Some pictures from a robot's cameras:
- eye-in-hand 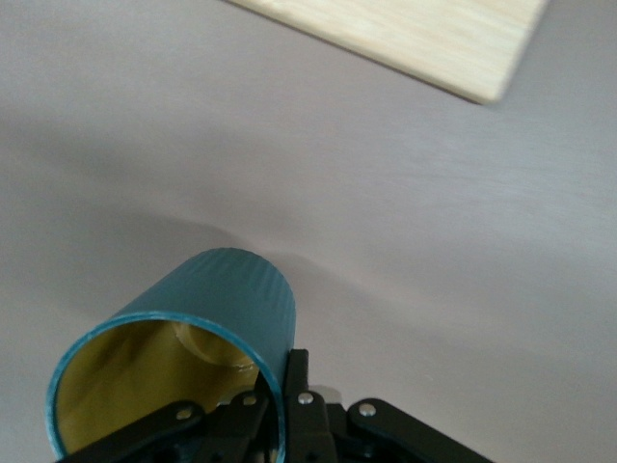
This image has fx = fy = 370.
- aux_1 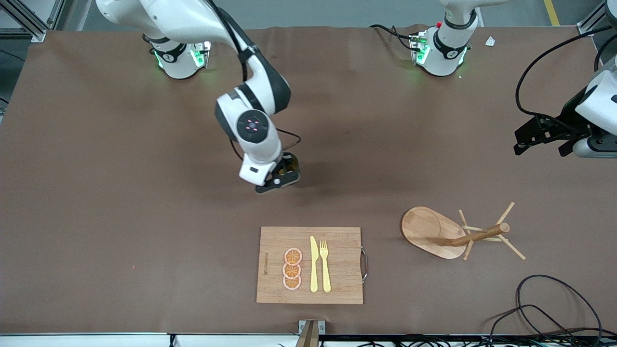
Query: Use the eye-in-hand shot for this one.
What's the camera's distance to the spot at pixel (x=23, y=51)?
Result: Roughly 23.0 cm.
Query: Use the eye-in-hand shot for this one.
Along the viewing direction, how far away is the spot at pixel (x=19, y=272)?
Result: Roughly 26.1 cm from the viewpoint.
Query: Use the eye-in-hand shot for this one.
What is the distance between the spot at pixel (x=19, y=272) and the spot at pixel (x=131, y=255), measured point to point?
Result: My estimate is 8.2 cm.
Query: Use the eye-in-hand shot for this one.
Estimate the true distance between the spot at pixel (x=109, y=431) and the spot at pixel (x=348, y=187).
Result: 18.2 cm
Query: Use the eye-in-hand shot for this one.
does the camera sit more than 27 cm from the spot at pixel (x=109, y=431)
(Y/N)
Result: N
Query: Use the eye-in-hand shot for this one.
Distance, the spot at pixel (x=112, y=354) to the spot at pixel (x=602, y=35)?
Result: Just about 32.1 cm.
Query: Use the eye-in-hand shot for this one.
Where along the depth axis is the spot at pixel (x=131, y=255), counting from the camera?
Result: Looks like 25.6 cm.
